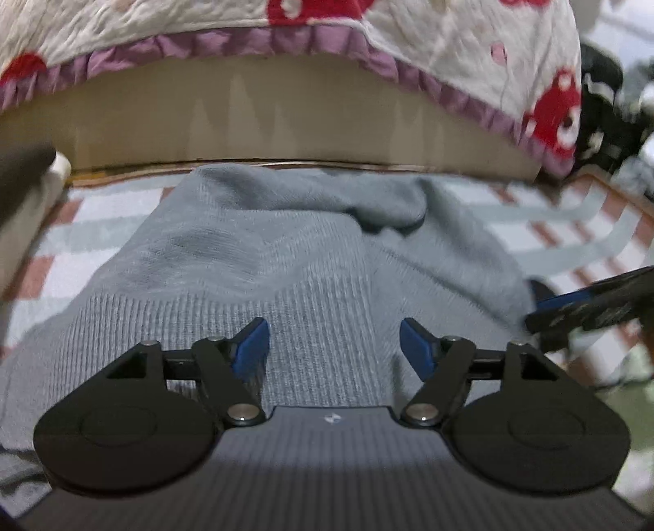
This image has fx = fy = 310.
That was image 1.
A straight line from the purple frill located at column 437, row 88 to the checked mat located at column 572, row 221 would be 49cm long.
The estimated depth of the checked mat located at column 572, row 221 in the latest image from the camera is 58cm.
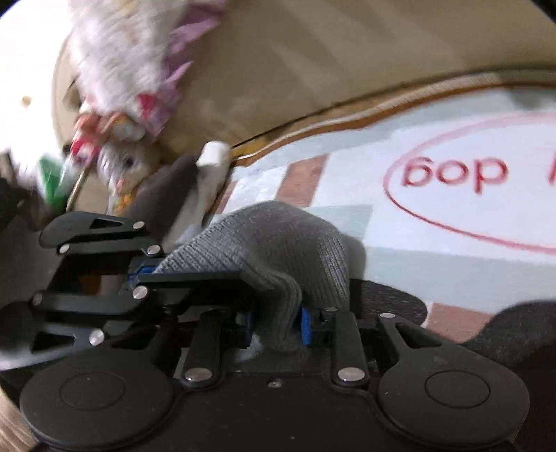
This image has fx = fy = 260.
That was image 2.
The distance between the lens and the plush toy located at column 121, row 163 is 65cm.
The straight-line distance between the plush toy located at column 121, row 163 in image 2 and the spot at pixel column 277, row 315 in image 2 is 74cm.
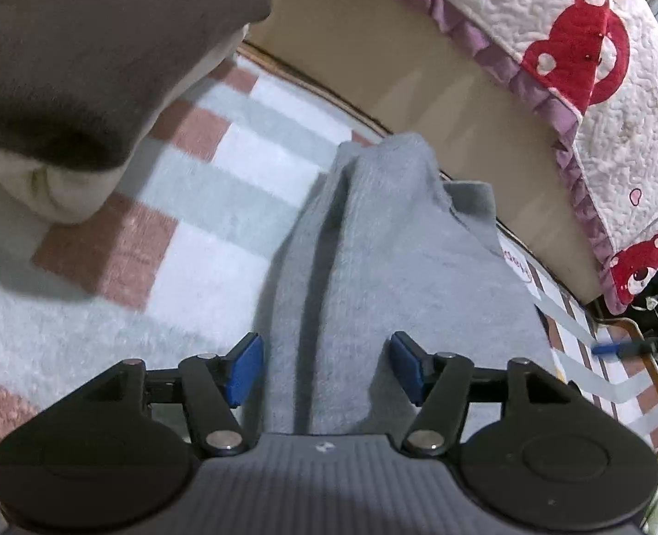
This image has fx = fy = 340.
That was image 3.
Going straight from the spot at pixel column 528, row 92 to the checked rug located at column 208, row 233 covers 50cm.
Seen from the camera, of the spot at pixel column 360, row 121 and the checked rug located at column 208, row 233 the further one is the spot at pixel column 360, row 121.
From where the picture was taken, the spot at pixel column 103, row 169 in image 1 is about 41cm away.
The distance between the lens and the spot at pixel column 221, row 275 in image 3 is 20cm.
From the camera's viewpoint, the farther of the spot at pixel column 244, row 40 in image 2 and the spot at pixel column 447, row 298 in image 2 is the spot at pixel column 244, row 40 in image 2.
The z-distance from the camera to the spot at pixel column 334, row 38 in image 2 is 20cm.
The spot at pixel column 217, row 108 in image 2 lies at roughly 44cm from the camera.
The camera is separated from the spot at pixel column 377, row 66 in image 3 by 43cm.
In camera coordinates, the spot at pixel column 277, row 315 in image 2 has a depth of 13cm.
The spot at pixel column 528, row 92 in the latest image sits 41cm from the camera.
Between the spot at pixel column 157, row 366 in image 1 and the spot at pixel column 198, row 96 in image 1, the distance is 45cm.
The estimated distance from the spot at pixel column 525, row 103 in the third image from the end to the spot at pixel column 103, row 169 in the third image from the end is 82cm.
